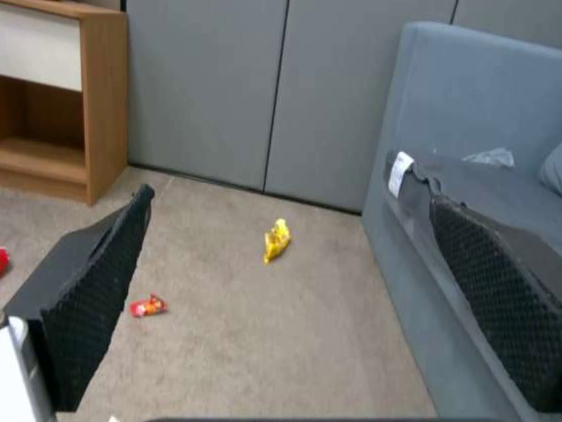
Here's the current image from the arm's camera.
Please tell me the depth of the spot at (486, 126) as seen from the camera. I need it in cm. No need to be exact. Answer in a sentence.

The camera is 105 cm from the spot at (486, 126).

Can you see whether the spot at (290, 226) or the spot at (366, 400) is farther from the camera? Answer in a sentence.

The spot at (290, 226), it's more distant.

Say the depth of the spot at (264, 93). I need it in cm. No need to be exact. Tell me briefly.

Maybe 122 cm.

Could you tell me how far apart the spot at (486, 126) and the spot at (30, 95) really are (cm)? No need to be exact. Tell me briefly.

About 158 cm apart.

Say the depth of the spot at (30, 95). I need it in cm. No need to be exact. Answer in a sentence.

I'd estimate 115 cm.

